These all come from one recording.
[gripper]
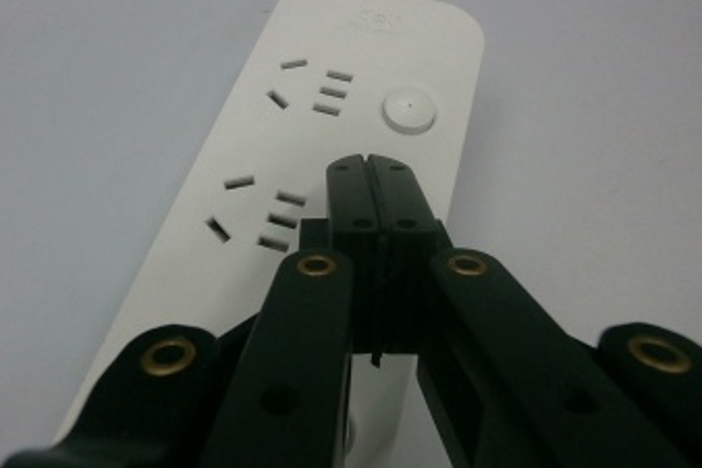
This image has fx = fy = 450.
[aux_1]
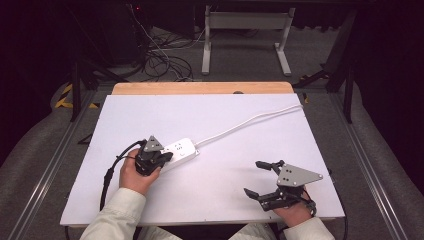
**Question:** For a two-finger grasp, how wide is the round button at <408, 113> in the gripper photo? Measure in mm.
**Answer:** 15mm or so.

